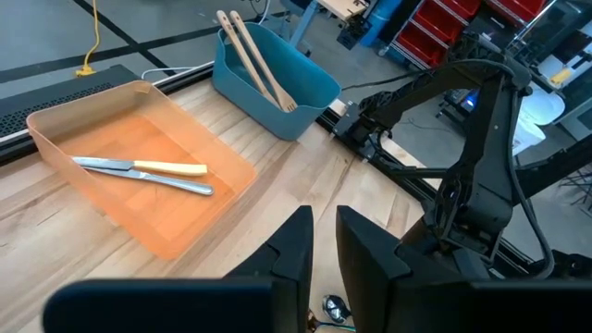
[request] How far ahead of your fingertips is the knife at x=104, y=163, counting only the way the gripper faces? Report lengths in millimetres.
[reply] 311
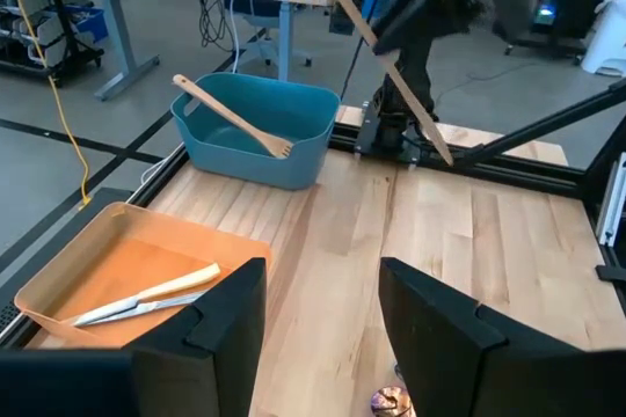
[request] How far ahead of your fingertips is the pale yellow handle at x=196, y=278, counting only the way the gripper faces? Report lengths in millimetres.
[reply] 350
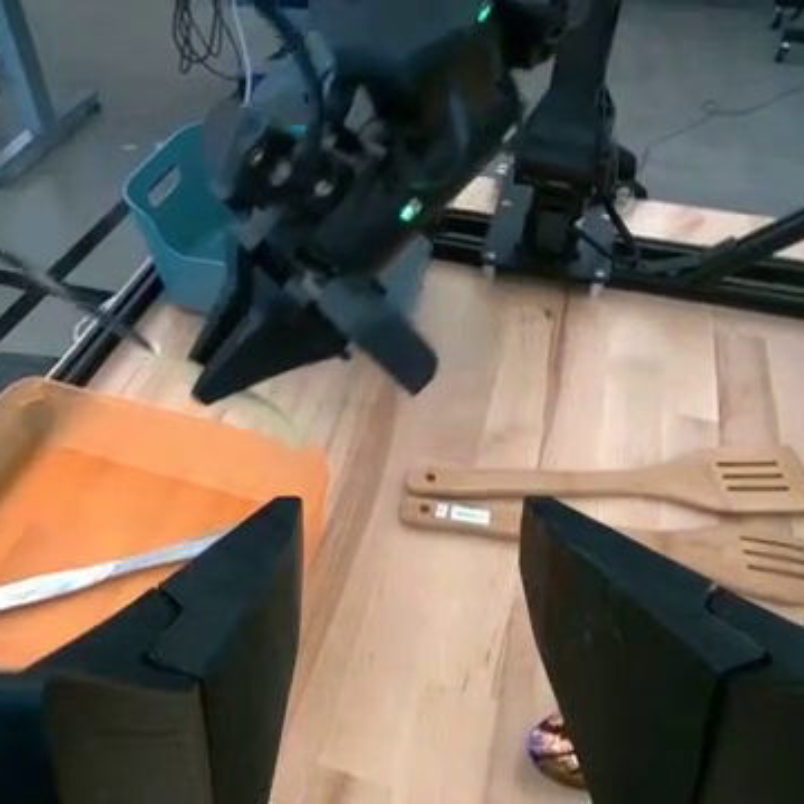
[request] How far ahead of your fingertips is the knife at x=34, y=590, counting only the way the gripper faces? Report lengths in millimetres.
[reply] 314
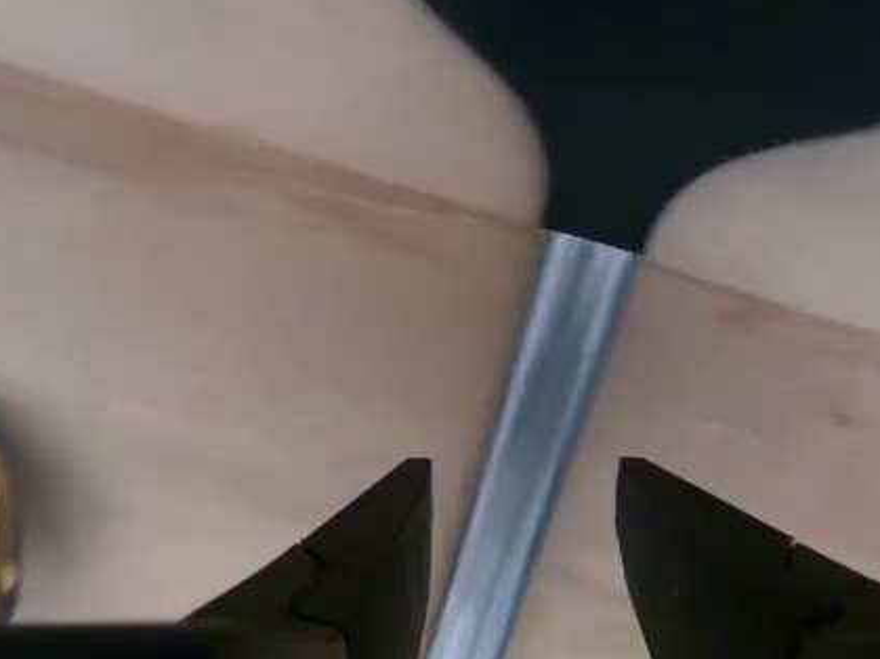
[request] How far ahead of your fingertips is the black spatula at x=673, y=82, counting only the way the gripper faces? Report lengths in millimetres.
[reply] 27
